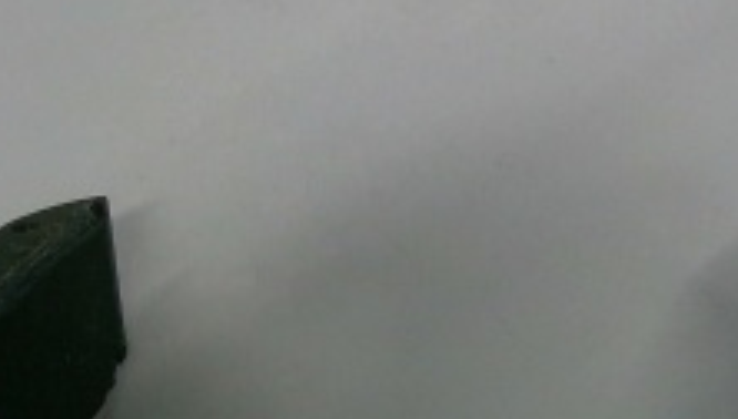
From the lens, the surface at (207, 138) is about 4.7 in away.
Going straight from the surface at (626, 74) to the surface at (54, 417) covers 3.9 in.
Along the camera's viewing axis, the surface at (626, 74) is 4.7 in out.
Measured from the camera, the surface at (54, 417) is 3.0 in away.
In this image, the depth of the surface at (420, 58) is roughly 4.8 in.
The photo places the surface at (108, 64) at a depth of 4.9 in.
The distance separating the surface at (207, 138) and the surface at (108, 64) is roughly 0.9 in.
